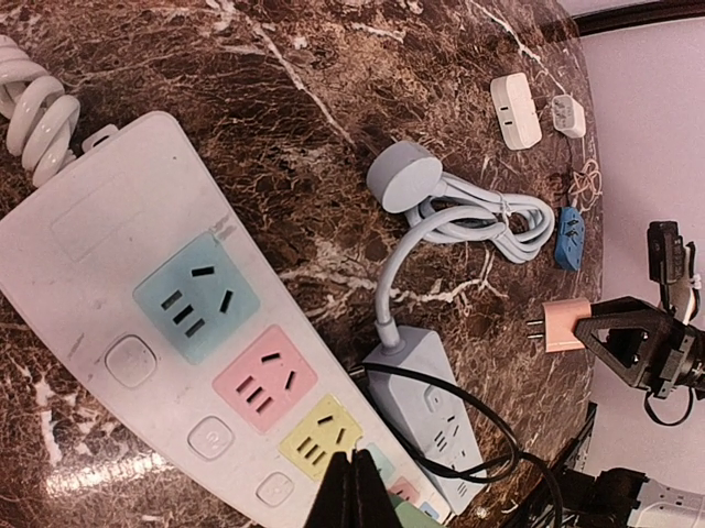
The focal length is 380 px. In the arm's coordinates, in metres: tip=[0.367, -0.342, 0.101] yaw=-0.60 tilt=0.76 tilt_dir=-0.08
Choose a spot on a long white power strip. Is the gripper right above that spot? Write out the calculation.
Long white power strip: pixel (133, 270)
Where the gripper would land: (260, 401)
Offset right in the image: about -0.042 m
Offset up in the image: about 0.054 m
Image right, in the arm's axes = (cos(yaw), sin(yaw)) = (cos(-0.60), sin(-0.60)) = (0.825, -0.565)
Image up, in the arm's axes = (-sin(yaw), cos(yaw)) = (0.565, 0.825)
Move = offset right * image right + offset up * image up = -0.042 * (0.825, -0.565) + 0.054 * (0.565, 0.825) = (-0.004, 0.068) m
New position = tip + move = (0.367, -0.342) + (-0.004, 0.068) = (0.363, -0.274) m
Length of the move = sqrt((-0.004)^2 + 0.068^2) = 0.068 m
Lined up (within 0.02 m)? 0.068 >= 0.02, so no
